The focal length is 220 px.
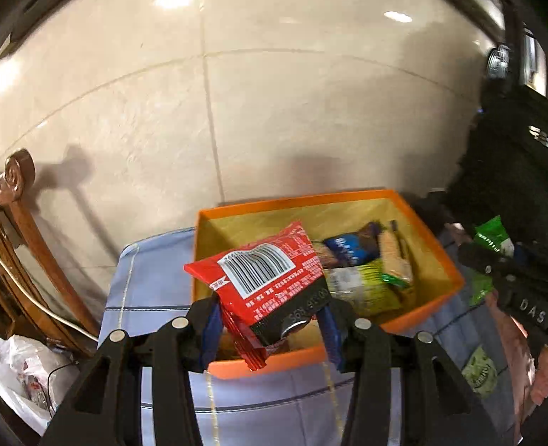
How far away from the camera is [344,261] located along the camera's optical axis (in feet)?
1.109

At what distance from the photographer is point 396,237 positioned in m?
0.366

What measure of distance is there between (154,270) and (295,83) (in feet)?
1.260

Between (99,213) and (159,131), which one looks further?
(99,213)

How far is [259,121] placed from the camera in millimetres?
275

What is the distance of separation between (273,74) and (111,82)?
22.0cm

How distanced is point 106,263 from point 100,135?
12.22 inches

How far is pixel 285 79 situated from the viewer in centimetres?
24.0

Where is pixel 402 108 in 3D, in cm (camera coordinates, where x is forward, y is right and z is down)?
(28.4, 21.6, -19.3)

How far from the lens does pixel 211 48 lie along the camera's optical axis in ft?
0.638

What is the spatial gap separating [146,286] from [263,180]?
27.7cm

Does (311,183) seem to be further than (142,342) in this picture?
Yes

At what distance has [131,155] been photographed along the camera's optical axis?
26.1 cm

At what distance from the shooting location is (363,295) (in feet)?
0.896

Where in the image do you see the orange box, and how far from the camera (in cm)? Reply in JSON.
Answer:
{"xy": [434, 303], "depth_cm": 20.4}

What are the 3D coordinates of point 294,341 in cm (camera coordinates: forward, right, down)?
(24.8, 2.6, 15.0)

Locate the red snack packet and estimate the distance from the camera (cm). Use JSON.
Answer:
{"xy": [263, 279], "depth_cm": 9.8}

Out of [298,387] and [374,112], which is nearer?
[298,387]

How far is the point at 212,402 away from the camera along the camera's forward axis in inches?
8.19
